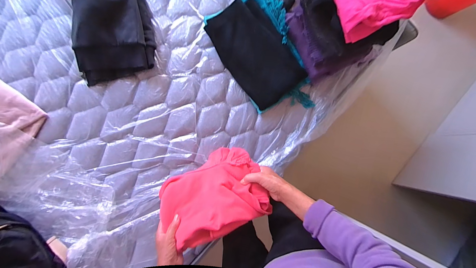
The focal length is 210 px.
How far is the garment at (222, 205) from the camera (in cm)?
53.5
